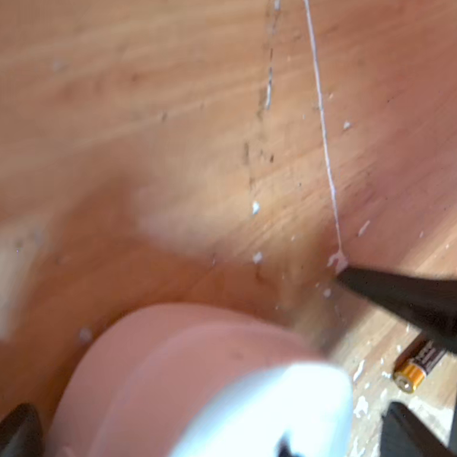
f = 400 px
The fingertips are 3.3 cm off the tabletop.
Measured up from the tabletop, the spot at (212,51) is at 0.0 cm.
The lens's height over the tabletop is 9.1 cm.
